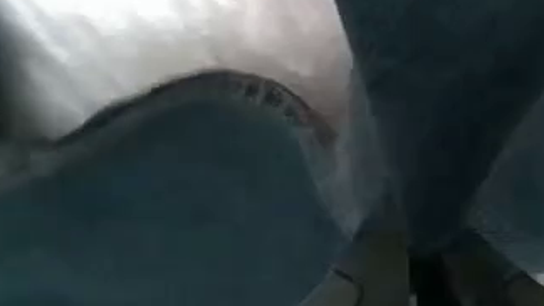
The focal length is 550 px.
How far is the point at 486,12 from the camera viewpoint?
19.1 cm

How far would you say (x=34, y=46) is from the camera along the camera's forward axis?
0.214 meters

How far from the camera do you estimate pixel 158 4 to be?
0.208m

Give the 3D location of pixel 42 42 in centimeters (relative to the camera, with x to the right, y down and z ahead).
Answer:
(-8.3, -4.1, 21.4)

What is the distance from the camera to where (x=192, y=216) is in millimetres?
230

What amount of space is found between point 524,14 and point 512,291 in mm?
159

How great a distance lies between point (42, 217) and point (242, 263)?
81mm

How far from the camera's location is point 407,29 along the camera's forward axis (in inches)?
7.61

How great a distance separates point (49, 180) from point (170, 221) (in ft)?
0.157

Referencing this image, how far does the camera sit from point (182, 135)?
0.722 ft

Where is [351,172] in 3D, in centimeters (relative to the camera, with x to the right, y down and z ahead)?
(3.2, 0.8, 21.7)

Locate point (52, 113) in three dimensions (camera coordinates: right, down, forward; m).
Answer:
(-0.083, -0.016, 0.224)

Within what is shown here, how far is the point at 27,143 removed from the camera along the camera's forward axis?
0.225 metres

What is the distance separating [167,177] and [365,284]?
0.542ft

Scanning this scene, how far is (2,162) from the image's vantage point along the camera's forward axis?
22.2 cm

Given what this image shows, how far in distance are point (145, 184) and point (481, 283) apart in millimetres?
177

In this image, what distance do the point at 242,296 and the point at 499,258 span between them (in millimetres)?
176

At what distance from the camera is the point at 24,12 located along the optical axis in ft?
0.689
